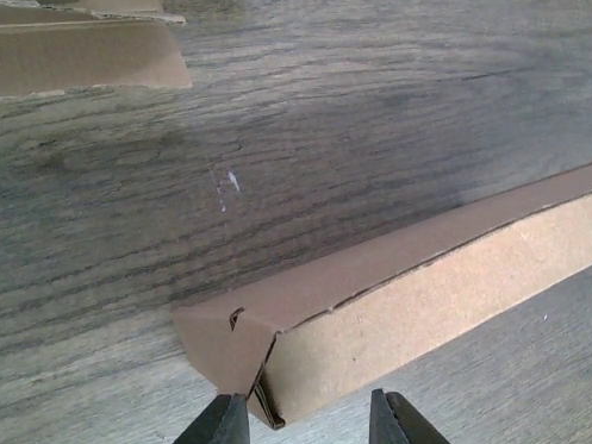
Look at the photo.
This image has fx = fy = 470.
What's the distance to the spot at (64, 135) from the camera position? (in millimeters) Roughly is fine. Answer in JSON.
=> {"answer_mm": 240}
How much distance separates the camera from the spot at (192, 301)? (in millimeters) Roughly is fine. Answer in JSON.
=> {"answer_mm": 240}
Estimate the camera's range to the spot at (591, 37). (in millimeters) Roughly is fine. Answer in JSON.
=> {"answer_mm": 400}
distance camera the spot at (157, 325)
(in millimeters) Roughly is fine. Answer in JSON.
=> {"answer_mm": 231}
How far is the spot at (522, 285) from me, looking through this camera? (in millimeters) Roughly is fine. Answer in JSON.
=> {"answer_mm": 142}
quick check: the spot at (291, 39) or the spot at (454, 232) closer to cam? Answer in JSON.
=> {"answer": "spot at (454, 232)"}
